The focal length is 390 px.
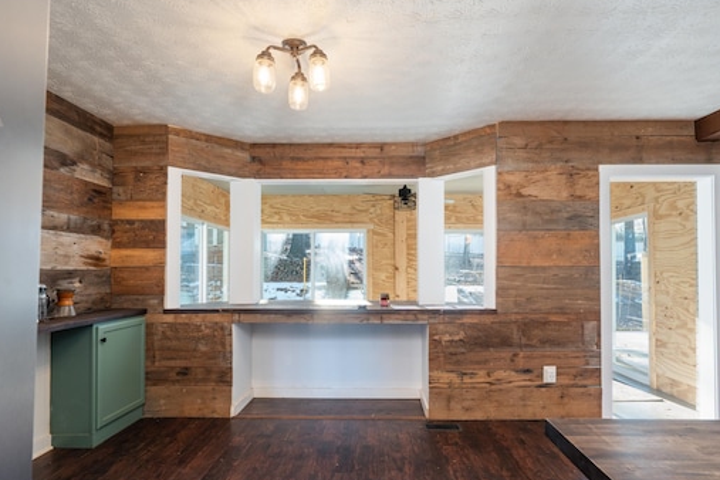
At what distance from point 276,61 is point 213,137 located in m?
1.43

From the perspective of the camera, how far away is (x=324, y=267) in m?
6.16

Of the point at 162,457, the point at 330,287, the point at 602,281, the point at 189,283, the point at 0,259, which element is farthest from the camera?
the point at 330,287

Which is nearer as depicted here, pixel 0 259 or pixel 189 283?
pixel 0 259

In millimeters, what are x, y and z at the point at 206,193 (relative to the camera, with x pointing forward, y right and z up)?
(5109, -1951, 575)

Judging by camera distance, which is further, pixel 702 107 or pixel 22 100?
pixel 702 107

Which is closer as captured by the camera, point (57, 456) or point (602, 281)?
point (57, 456)

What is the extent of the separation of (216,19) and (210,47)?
27 centimetres

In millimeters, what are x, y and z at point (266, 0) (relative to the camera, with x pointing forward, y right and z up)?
(1752, -399, 1021)

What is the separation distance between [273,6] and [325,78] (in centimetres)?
36

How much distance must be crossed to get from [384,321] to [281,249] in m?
3.35

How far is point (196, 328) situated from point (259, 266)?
2.45 ft

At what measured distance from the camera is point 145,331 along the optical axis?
319 centimetres

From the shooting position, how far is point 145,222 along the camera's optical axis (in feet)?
10.7

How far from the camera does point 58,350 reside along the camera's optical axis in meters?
2.63

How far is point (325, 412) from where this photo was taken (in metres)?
3.26

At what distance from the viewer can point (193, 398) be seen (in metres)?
3.18

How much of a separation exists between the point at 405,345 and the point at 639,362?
2861 millimetres

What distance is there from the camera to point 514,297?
10.0 feet

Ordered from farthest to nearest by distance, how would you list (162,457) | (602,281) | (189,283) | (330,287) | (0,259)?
(330,287) → (189,283) → (602,281) → (162,457) → (0,259)

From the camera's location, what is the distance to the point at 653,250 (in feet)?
13.1

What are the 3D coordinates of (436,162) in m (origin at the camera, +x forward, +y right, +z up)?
(3.44, 0.67, 0.66)

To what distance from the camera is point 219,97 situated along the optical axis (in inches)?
107
